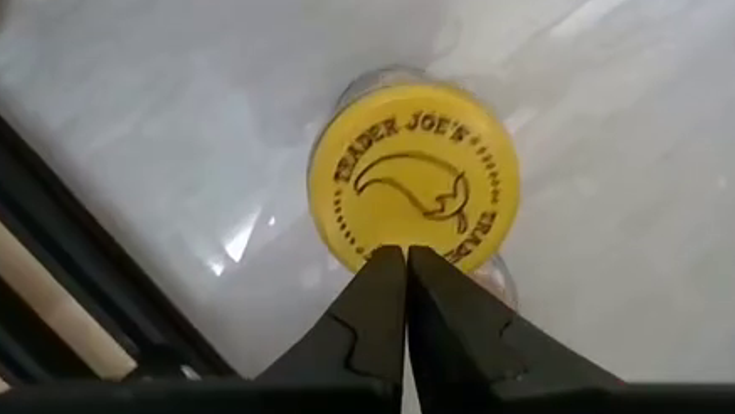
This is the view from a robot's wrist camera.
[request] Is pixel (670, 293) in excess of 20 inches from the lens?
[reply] no
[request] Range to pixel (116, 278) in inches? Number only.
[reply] 9.6
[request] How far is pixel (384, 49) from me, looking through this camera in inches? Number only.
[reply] 8.7
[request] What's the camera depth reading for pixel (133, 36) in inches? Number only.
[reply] 8.7
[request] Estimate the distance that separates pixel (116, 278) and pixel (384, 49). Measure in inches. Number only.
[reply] 6.1
